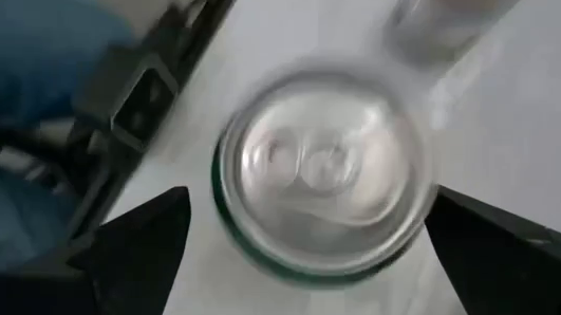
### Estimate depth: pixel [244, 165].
approx. 3.6 inches

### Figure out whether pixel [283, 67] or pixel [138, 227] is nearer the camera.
pixel [138, 227]

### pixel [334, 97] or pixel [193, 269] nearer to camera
pixel [334, 97]

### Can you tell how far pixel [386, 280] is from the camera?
approx. 7.8 inches

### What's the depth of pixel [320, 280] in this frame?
approx. 3.6 inches

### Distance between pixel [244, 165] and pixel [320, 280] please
approx. 1.4 inches

